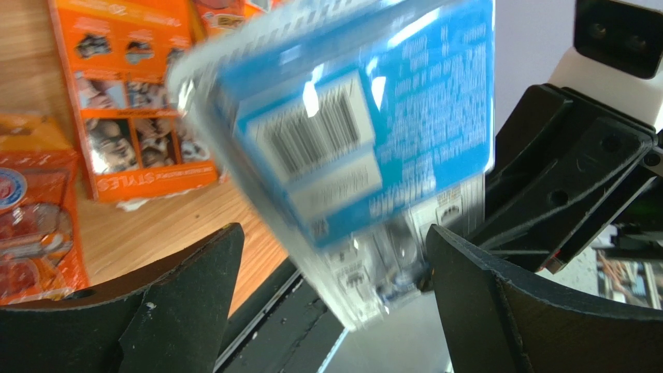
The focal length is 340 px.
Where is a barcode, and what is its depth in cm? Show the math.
Position in the image: (309, 140)
Edges: (276, 156), (352, 113)
Size in pixels = √((352 - 276)² + (156 - 113)²) = 87 px
Actual size ≈ 2.7 cm
Depth = focal length × actual size / size in pixels = 340 × 2.7 / 87 = 10.6 cm
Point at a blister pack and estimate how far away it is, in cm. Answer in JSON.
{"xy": [334, 99], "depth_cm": 9.9}
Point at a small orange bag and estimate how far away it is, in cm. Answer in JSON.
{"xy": [42, 267], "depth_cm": 21.1}
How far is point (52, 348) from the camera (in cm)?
5.2
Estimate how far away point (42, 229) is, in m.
0.212
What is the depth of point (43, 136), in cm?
21.9
